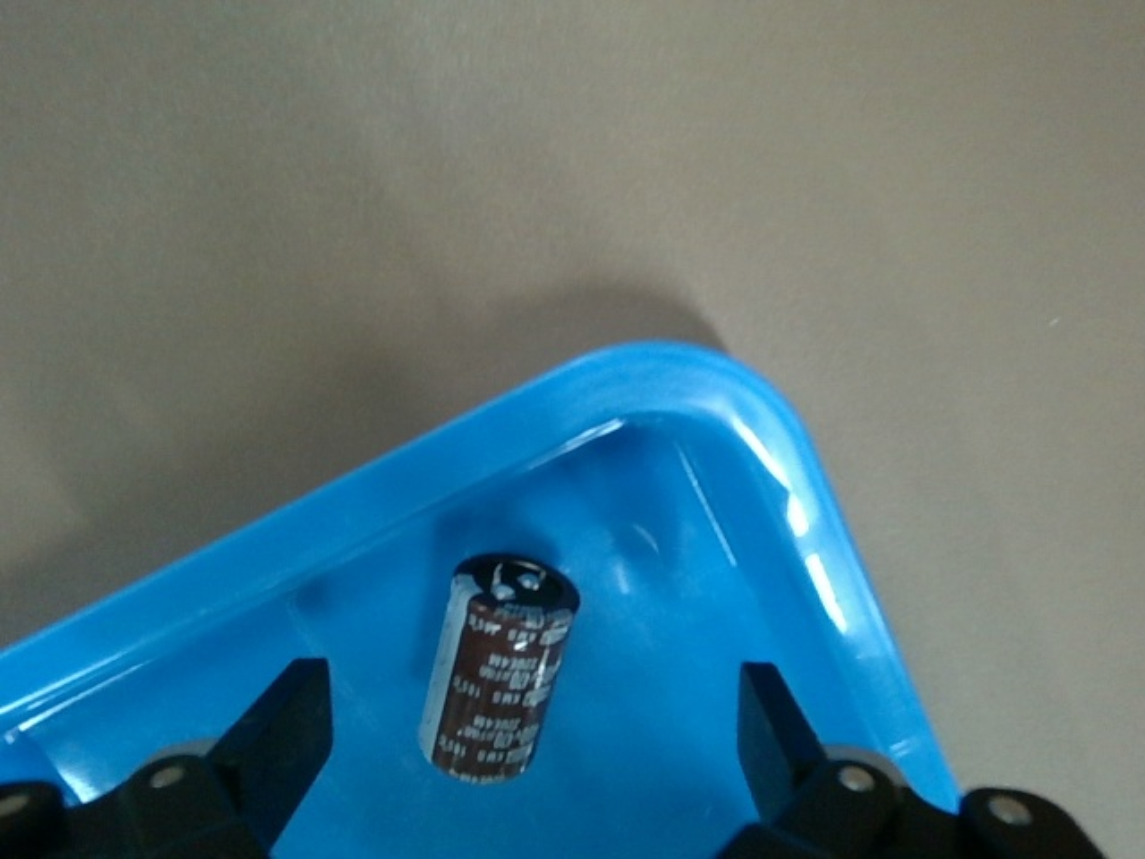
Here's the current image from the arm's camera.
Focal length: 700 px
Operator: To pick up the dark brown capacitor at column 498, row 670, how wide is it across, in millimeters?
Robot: 28 mm
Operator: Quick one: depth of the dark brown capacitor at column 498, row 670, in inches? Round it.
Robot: 6 in
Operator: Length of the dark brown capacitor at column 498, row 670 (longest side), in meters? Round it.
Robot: 0.05 m
